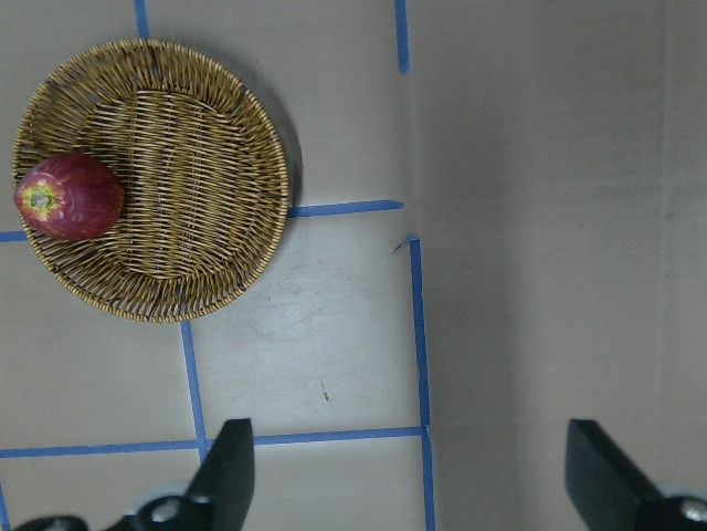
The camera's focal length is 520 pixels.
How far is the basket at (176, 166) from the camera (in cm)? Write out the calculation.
Actual size ≈ 25.4 cm
Opposite edges: (123, 40), (179, 321)
Size in pixels = √((179 − 123)² + (321 − 40)²) = 287 px
Depth = focal length × actual size ÷ size in pixels = 520 × 25.4 ÷ 287 = 46.0 cm
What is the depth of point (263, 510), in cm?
57.4
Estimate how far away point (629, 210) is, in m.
0.497
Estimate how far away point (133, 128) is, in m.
0.485
